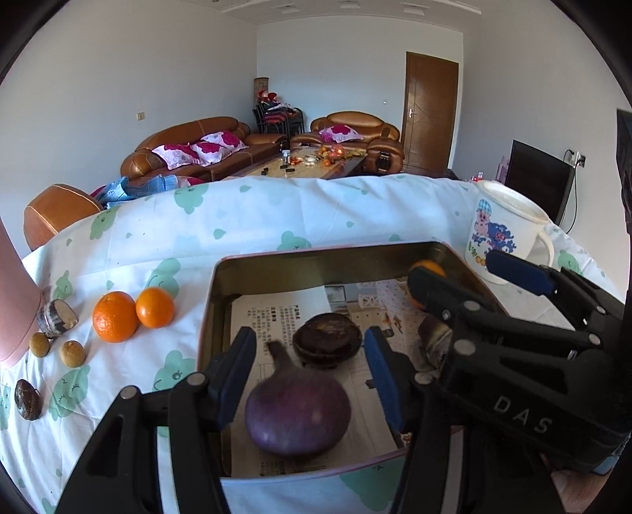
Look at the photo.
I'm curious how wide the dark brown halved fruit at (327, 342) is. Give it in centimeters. 4 cm.
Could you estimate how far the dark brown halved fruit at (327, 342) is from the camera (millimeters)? 140 mm.
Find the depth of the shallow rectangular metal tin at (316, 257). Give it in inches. 7 in.
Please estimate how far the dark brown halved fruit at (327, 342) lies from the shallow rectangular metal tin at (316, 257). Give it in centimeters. 7 cm.
